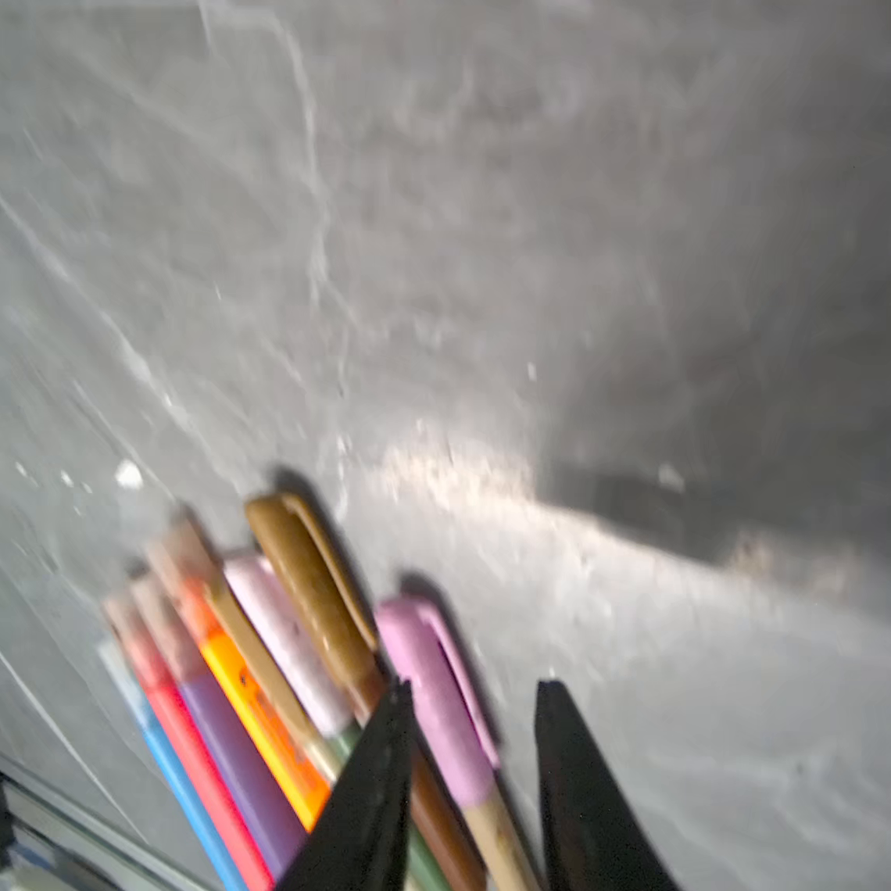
approach-axis distance from the fingertips to the pink-capped pen near (437, 687)	0.04 m
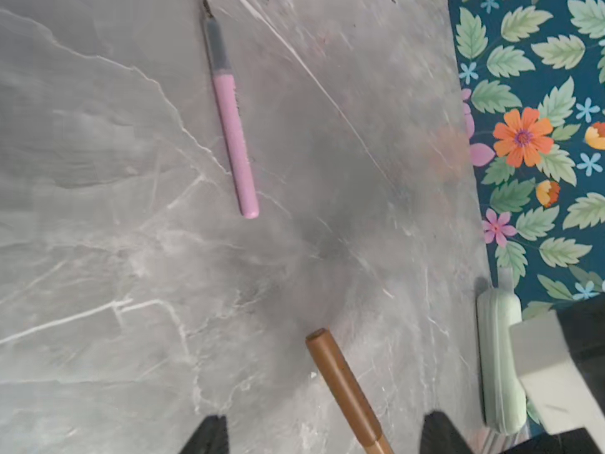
approach-axis distance from the fingertips to the uncapped pink pen near (233, 137)	0.17 m
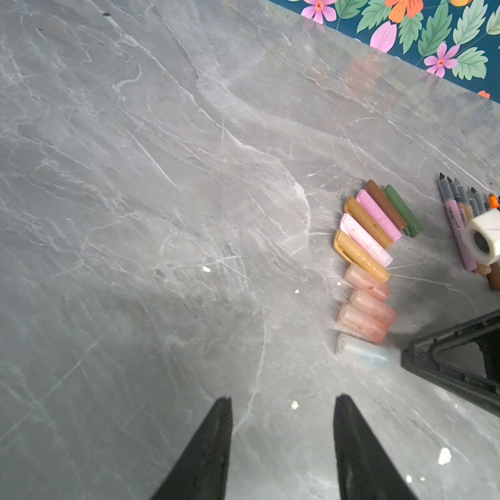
approach-axis distance from the fingertips to the pen caps near (367, 260)	0.15 m
